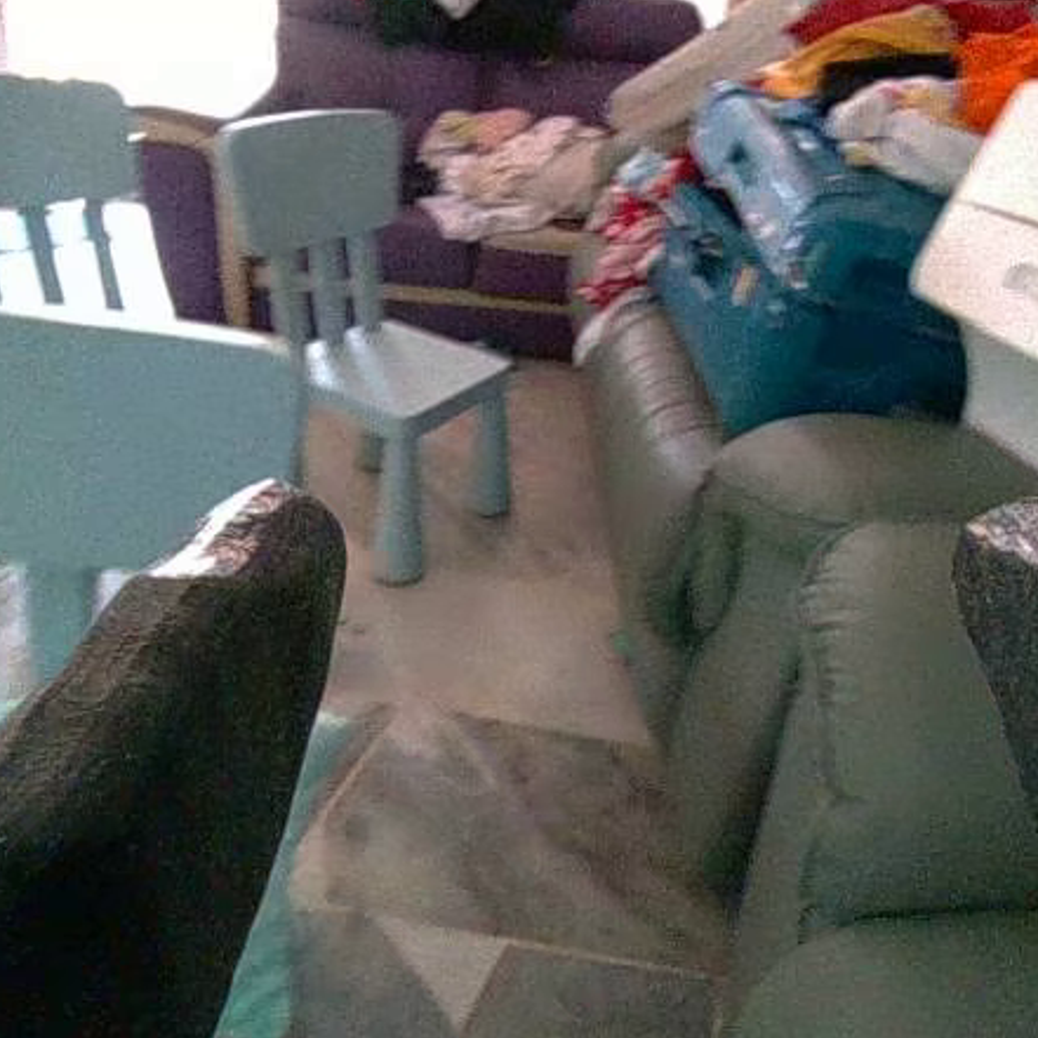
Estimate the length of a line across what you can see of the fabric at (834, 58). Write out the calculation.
Real size ≈ 21.3 cm
Edge pixels: (762, 81), (951, 22)
Apparent size = sqrt((951 - 762)^2 + (81 - 22)^2) = 198 px
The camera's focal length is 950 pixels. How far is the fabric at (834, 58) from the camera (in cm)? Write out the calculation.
Depth = focal length * real size / apparent size = 950 * 21.3 / 198 = 102.2 cm
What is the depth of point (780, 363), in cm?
84.9
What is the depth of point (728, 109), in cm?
109.7
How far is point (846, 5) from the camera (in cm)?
101.5
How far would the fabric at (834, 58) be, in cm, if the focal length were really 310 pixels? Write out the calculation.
Depth = focal length * real size / apparent size = 310 * 21.3 / 198 = 33.3 cm
